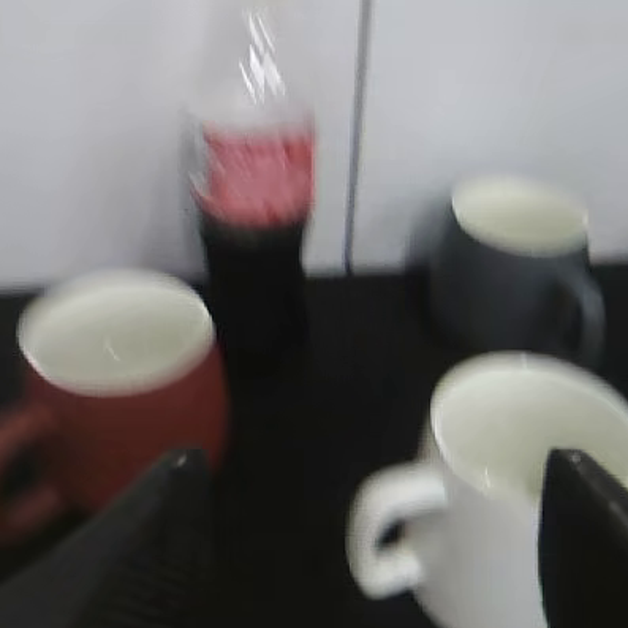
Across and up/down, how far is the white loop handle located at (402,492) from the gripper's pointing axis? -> Right by 1.4 centimeters / down by 8.9 centimeters.
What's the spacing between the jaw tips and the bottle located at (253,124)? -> 25.1 centimeters.
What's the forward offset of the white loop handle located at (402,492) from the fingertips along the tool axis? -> 12.9 centimeters.
